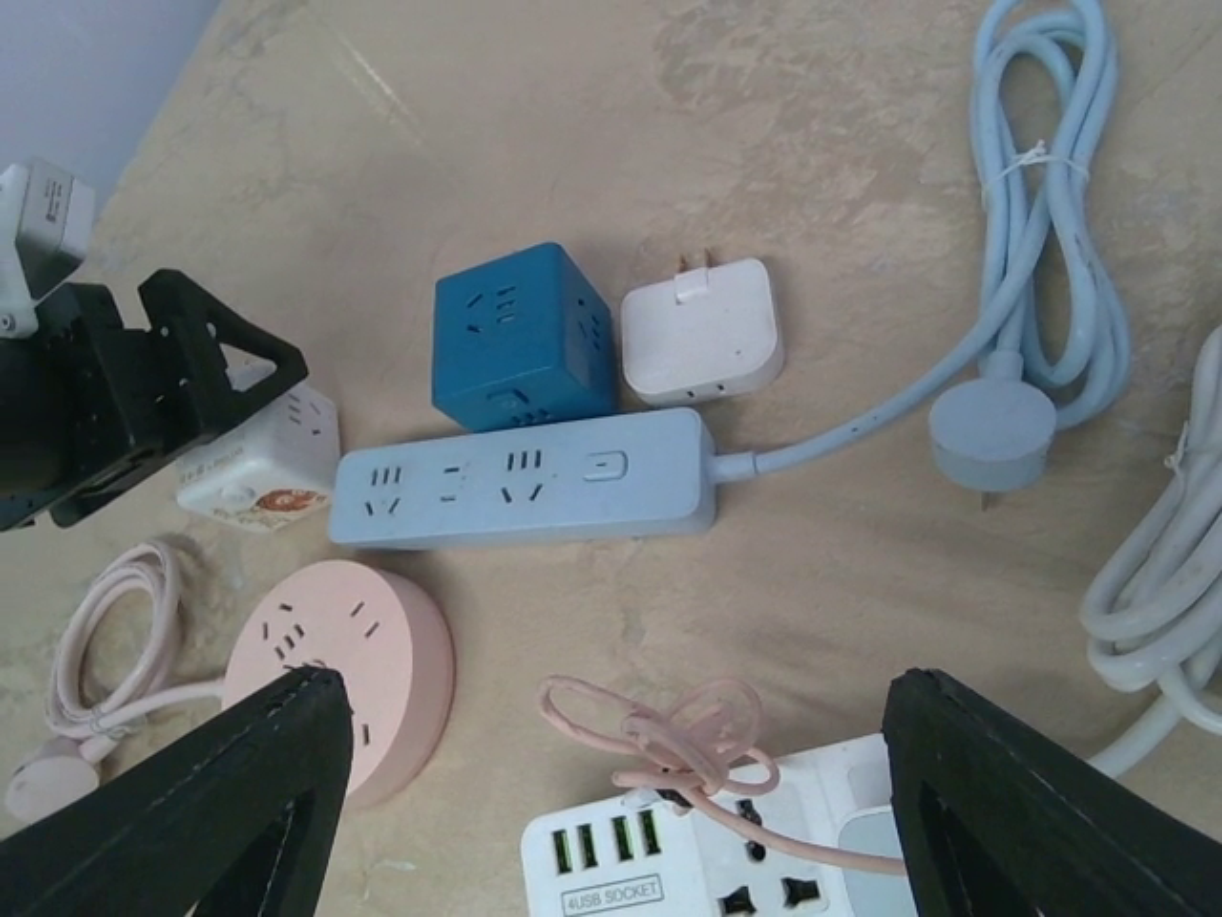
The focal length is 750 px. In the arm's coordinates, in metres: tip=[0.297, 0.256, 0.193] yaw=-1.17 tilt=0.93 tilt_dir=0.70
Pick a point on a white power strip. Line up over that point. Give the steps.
White power strip: pixel (600, 858)
Going straight down, the gripper lands at: (806, 756)
Gap right in the picture ≈ -0.067 m
Gap up in the picture ≈ -0.029 m
Picture right, in the arm's axes = (cos(yaw), sin(yaw)) = (cos(-1.17), sin(-1.17)) = (0.390, -0.921)
Picture up, in the arm's axes = (-sin(yaw), cos(yaw)) = (0.921, 0.390)
Move = gap right · picture right + gap up · picture up = -0.067 · (0.390, -0.921) + (-0.029) · (0.921, 0.390) = (-0.053, 0.050) m
New position = tip + move = (0.297, 0.256) + (-0.053, 0.050) = (0.244, 0.306) m
Length of the move = √((-0.053)² + 0.050²) = 0.073 m
Lined up before moving (within 0.02 m)? 0.073 ≥ 0.02, so no
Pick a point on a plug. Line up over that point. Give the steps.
Plug: pixel (995, 421)
Going straight down, the gripper lands at: (806, 756)
Gap right in the picture ≈ 0.070 m
Gap up in the picture ≈ 0.095 m
Picture right, in the arm's axes = (cos(yaw), sin(yaw)) = (cos(-1.17), sin(-1.17)) = (0.390, -0.921)
Picture up, in the arm's axes = (-sin(yaw), cos(yaw)) = (0.921, 0.390)
Move = gap right · picture right + gap up · picture up = 0.070 · (0.390, -0.921) + 0.095 · (0.921, 0.390) = (0.115, -0.027) m
New position = tip + move = (0.297, 0.256) + (0.115, -0.027) = (0.412, 0.229) m
Length of the move = √(0.115² + (-0.027)²) = 0.118 m
Lined up before moving (within 0.02 m)? 0.118 ≥ 0.02, so no
